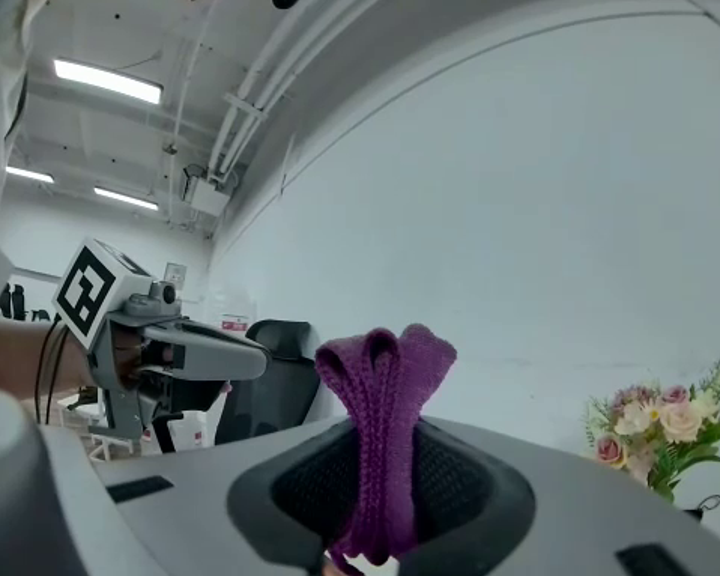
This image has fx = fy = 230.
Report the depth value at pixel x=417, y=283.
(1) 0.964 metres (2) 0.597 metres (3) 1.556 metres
(2)
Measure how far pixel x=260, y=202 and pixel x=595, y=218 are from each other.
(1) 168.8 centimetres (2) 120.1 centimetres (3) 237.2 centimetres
(3)
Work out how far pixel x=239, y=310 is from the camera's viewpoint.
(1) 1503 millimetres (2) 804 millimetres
(1)
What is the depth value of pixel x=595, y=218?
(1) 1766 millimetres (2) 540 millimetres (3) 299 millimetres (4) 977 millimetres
(3)
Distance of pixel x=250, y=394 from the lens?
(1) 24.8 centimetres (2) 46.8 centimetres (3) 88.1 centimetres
(3)
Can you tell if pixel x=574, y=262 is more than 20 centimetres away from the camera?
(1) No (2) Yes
(2)
